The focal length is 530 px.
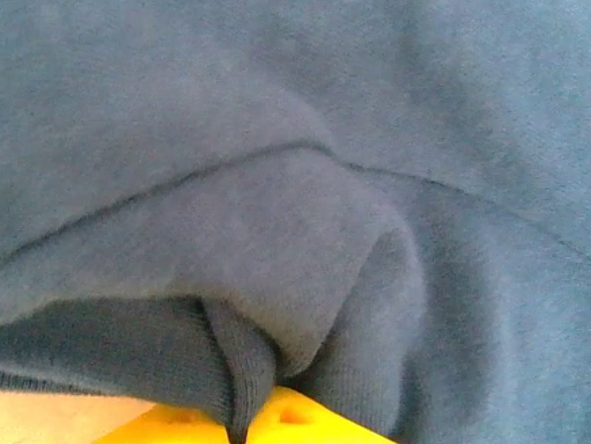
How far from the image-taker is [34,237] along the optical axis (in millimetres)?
66

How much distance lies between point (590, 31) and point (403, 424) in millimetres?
80

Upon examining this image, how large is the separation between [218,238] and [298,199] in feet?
0.046

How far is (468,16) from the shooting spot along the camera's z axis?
94mm

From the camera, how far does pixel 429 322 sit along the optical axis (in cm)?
9.6

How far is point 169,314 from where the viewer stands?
7.8cm

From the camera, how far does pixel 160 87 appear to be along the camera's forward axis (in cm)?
7.2

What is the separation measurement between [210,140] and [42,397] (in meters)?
0.052

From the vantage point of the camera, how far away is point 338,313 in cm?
8.5

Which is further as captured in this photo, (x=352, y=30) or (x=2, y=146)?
(x=352, y=30)

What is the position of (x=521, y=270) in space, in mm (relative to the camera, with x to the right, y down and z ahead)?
(40, 9, 100)

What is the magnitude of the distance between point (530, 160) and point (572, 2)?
1.28 inches

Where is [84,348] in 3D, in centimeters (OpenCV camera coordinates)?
(-3.0, 1.8, 7.3)

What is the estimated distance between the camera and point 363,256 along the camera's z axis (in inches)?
3.37

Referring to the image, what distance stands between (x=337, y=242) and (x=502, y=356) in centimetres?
3.8

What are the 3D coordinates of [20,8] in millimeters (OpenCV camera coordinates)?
(-36, -28, 65)

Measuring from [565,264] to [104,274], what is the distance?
82mm

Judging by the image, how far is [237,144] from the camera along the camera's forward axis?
76 mm

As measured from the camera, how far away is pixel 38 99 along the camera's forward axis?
2.58 inches

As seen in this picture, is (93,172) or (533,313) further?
(533,313)

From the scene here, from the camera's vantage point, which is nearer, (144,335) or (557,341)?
(144,335)
